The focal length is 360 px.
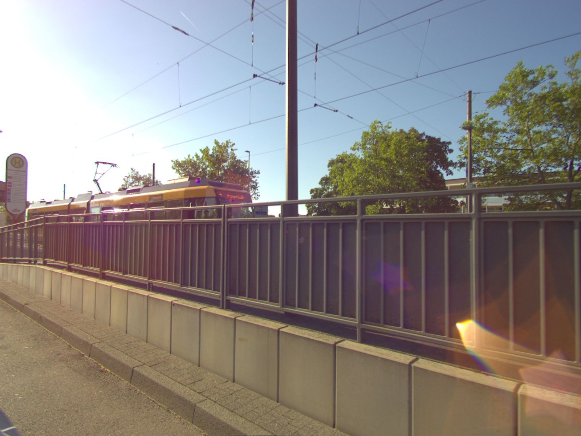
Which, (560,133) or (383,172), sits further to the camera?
(383,172)

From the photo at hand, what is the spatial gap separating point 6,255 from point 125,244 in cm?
687

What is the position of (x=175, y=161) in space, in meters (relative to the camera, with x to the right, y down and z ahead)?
(-14.26, -6.74, 43.96)

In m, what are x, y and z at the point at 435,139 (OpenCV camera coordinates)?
(14.65, -7.79, 37.96)

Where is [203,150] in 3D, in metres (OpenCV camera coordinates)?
(-10.58, -8.01, 43.48)

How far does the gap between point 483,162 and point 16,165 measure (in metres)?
29.0

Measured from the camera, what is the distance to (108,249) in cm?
497

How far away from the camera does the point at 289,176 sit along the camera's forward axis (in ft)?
10.2

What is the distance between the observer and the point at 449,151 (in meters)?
37.5

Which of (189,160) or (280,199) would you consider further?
(189,160)

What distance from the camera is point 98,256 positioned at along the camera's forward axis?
5.09m

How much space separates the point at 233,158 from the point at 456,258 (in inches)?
1812

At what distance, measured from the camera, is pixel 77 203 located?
73.8 ft

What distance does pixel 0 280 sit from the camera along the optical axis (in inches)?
330

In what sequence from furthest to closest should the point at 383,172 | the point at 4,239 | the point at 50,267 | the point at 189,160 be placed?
the point at 189,160 → the point at 383,172 → the point at 4,239 → the point at 50,267

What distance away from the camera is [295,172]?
314 cm

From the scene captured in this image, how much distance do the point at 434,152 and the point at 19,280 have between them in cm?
3571

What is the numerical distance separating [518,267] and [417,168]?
101ft

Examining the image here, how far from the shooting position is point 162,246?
4.05 m

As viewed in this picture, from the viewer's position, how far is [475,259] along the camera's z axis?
2.00m

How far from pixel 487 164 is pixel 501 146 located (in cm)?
218

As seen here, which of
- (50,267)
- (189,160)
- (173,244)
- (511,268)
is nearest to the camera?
(511,268)
